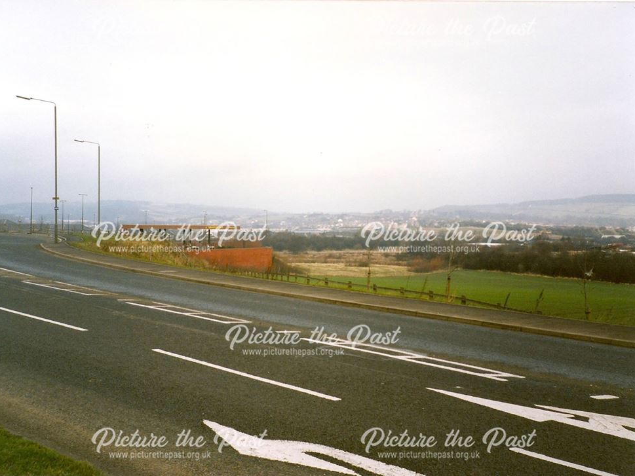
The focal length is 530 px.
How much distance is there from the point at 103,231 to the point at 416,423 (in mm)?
36113

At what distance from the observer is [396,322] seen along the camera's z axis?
13855mm

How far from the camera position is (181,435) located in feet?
19.2

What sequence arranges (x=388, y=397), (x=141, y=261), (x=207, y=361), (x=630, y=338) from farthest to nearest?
1. (x=141, y=261)
2. (x=630, y=338)
3. (x=207, y=361)
4. (x=388, y=397)

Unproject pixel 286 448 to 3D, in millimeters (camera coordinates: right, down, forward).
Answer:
(-331, 2209, 5564)

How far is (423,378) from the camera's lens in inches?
330

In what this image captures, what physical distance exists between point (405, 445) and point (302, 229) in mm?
34029

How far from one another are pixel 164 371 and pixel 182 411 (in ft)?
6.14

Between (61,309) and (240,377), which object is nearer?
(240,377)

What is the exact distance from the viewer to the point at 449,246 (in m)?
25.1

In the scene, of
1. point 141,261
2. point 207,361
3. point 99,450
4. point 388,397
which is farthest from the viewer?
point 141,261

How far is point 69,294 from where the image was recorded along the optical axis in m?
16.2

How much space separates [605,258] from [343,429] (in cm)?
2396

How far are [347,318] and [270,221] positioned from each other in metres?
34.6

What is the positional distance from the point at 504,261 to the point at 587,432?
34671 mm

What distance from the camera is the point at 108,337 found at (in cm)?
1052

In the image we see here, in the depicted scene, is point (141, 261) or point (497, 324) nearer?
point (497, 324)

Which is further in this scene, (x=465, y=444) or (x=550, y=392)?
(x=550, y=392)

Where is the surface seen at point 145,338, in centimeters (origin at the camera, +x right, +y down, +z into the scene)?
(-345, 201, 1058)

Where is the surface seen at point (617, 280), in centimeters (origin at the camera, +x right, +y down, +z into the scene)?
(1496, 213, 2652)

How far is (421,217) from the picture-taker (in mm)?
33975

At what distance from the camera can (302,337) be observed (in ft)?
36.9

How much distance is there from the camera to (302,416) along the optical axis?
648 centimetres
